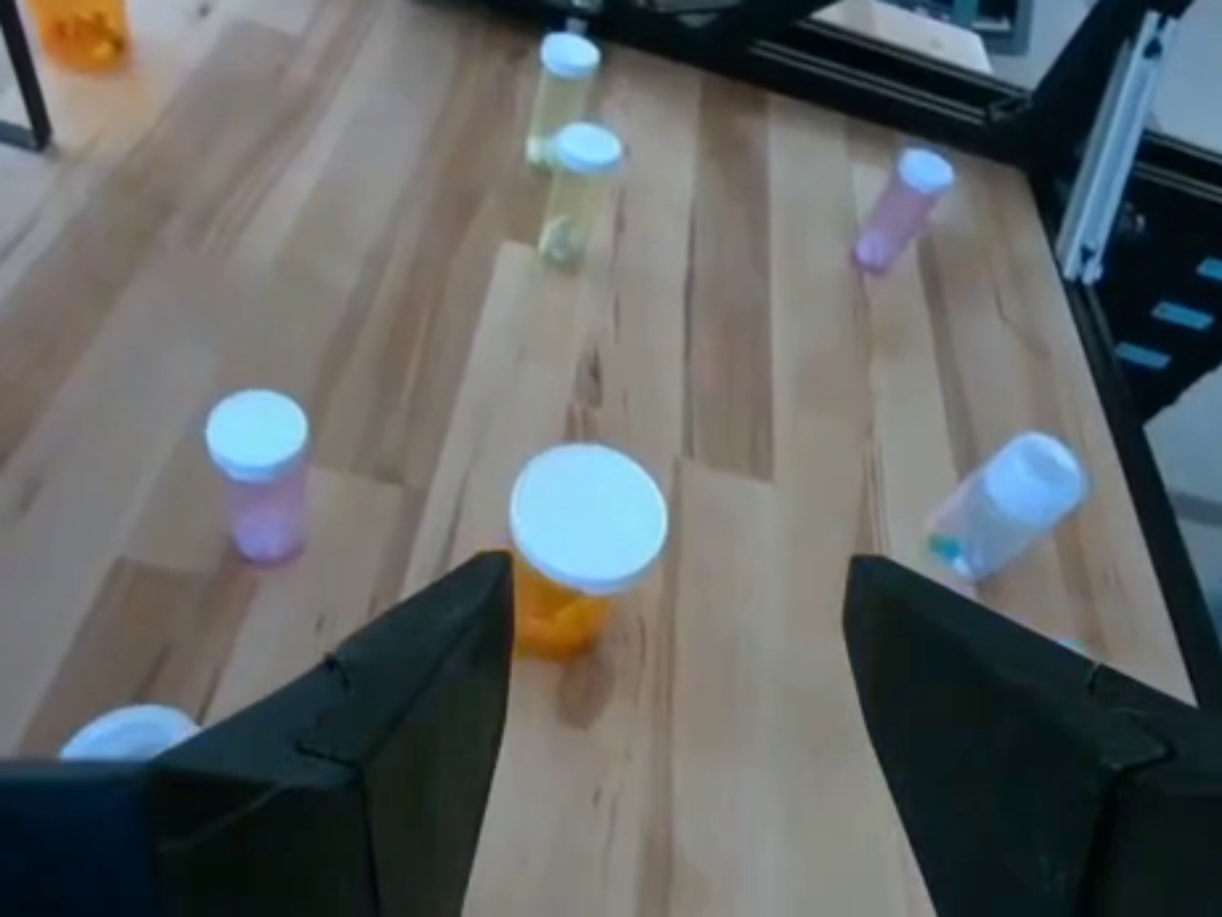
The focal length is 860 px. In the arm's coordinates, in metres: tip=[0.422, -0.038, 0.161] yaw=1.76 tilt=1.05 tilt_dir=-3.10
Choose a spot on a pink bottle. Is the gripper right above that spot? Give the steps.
Pink bottle: pixel (261, 470)
Spot straight below the gripper: (503, 888)
Error right in the image ~ -0.081 m
Error up in the image ~ 0.086 m
Image right, in the arm's axes = (cos(yaw), sin(yaw)) = (cos(1.76), sin(1.76)) = (-0.188, 0.982)
Image up, in the arm's axes = (-sin(yaw), cos(yaw)) = (-0.982, -0.188)
Move = error right * image right + error up * image up = -0.081 * (-0.188, 0.982) + 0.086 * (-0.982, -0.188) = (-0.069, -0.096) m
Target = tip + move = (0.422, -0.038) + (-0.069, -0.096) = (0.353, -0.134) m
Distance to move = sqrt((-0.069)**2 + (-0.096)**2) = 0.118 m
Lined up (within 0.02 m)? 0.118 >= 0.02, so no
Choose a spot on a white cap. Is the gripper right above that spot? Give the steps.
White cap: pixel (584, 541)
Spot straight below the gripper: (503, 888)
Error right in the image ~ 0.007 m
Error up in the image ~ 0.074 m
Image right, in the arm's axes = (cos(yaw), sin(yaw)) = (cos(1.76), sin(1.76)) = (-0.188, 0.982)
Image up, in the arm's axes = (-sin(yaw), cos(yaw)) = (-0.982, -0.188)
Move = error right * image right + error up * image up = 0.007 * (-0.188, 0.982) + 0.074 * (-0.982, -0.188) = (-0.074, -0.007) m
Target = tip + move = (0.422, -0.038) + (-0.074, -0.007) = (0.348, -0.045) m
Distance to move = sqrt((-0.074)**2 + (-0.007)**2) = 0.074 m
Lined up (within 0.02 m)? 0.074 >= 0.02, so no
